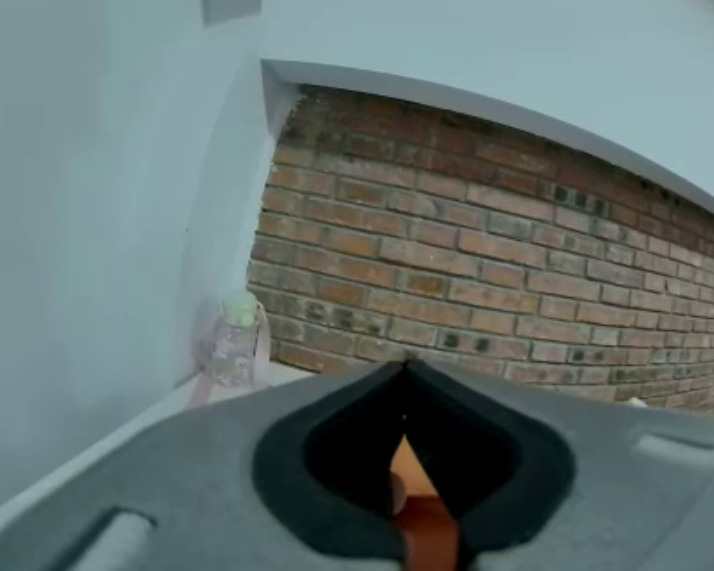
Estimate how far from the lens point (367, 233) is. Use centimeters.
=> 58.6 centimeters.
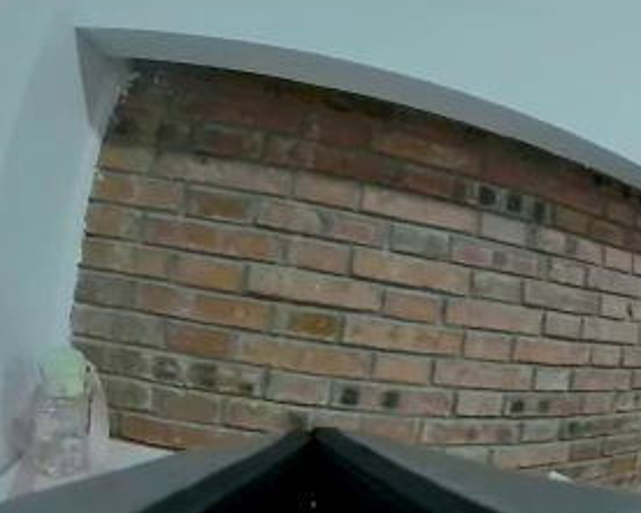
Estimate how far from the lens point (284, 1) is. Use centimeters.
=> 45.6 centimeters.
